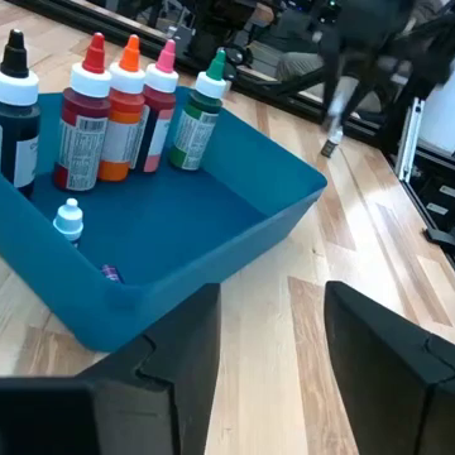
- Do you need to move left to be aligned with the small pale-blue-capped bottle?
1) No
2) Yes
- 2
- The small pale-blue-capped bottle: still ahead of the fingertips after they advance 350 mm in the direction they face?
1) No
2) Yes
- 1
